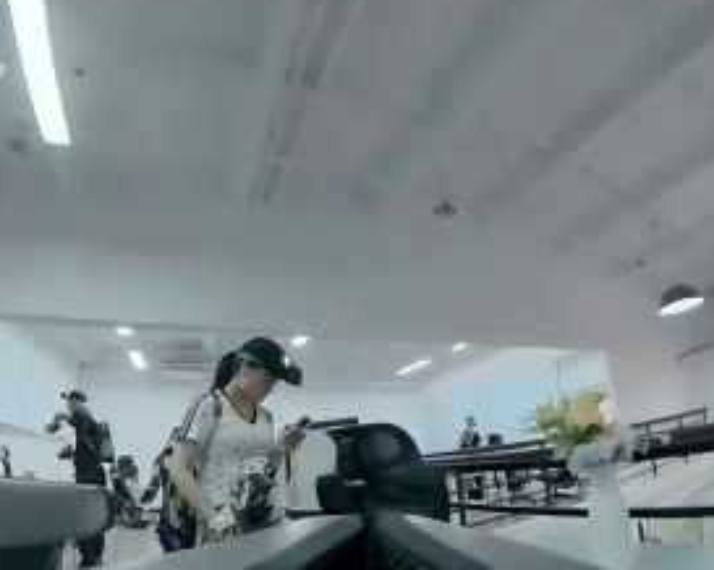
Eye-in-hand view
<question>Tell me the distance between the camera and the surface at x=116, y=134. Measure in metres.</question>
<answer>2.78 meters.</answer>
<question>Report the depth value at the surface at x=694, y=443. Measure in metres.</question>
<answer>0.79 meters.</answer>
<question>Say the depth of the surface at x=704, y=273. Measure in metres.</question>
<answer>4.71 meters.</answer>
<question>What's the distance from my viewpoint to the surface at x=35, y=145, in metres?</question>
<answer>2.60 meters.</answer>
